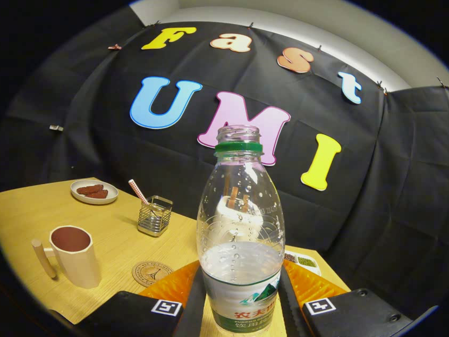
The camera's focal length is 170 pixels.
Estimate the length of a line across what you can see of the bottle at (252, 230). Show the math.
Physical size ≈ 5.6 cm
Edges: (196, 230), (284, 230)
Apparent size = 284 - 196 = 88 px
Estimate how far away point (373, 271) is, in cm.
64.0
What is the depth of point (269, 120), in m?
0.703
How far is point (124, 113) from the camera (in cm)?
64.1
